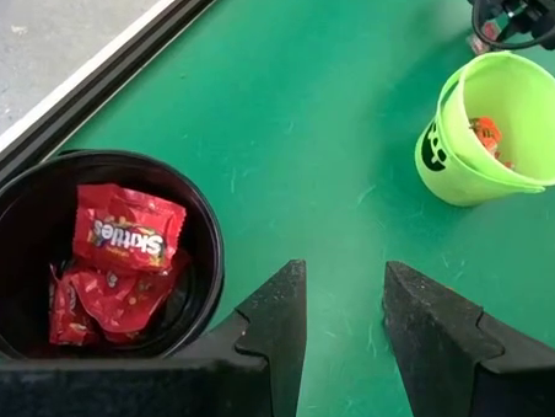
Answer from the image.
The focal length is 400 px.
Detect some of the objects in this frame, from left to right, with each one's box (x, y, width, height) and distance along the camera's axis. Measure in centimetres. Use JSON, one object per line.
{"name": "red candy bag", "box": [49, 269, 49, 77], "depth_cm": 27.6}
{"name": "red candy bag", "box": [64, 251, 125, 92], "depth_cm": 30.7}
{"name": "red candy bag", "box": [72, 185, 113, 88], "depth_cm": 30.1}
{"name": "orange candy wrapper", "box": [470, 117, 43, 53], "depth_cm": 45.8}

